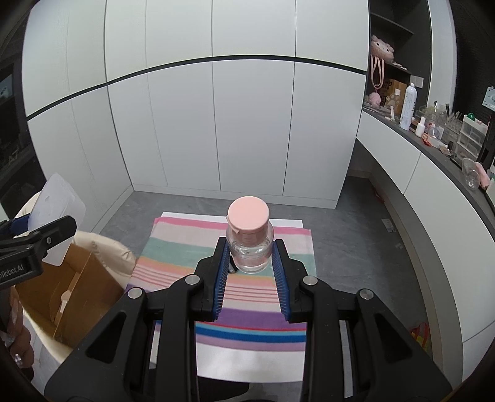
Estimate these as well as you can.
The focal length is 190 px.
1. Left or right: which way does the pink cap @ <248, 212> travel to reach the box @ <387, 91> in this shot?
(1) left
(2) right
(2)
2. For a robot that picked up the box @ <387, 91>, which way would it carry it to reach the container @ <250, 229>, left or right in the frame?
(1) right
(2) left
(2)
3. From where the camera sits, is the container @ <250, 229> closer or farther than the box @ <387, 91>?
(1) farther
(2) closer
(2)
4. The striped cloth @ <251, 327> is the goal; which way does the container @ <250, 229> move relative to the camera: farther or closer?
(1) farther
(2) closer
(1)
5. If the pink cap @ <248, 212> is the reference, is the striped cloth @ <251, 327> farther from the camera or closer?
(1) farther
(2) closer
(1)
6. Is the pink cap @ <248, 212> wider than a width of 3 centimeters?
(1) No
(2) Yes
(1)
